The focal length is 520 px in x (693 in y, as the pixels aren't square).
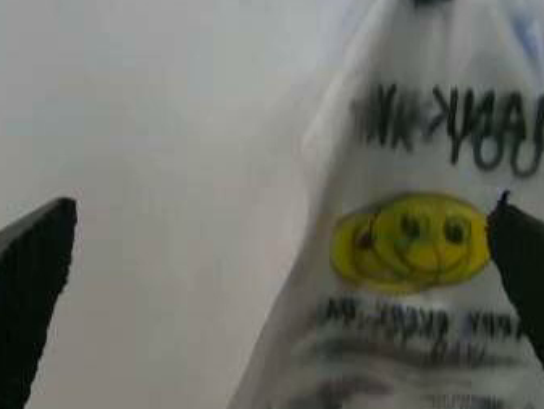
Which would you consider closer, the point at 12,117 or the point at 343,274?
the point at 12,117

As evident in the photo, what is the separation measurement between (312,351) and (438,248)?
129mm

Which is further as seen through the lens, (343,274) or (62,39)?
(343,274)

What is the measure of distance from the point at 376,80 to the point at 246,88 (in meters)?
0.11

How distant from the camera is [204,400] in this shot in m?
0.47

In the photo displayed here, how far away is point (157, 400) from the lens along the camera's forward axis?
1.522 feet

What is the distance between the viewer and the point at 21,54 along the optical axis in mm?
391

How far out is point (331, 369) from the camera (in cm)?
48.6

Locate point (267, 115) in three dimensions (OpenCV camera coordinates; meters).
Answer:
(-0.004, -0.055, 0.441)

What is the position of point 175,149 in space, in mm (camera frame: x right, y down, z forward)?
(-79, -34, 429)

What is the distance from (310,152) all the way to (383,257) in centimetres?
9.8

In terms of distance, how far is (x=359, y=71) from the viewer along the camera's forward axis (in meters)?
0.43

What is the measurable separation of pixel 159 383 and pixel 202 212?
124 millimetres

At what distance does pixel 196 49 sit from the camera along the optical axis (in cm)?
41.9

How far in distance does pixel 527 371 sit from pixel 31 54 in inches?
18.25

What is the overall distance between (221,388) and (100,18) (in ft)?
0.86

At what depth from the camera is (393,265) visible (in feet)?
1.56

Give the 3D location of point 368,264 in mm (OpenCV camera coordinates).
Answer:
(87, 40, 475)

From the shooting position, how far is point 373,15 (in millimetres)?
435

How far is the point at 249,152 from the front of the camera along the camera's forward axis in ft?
1.45
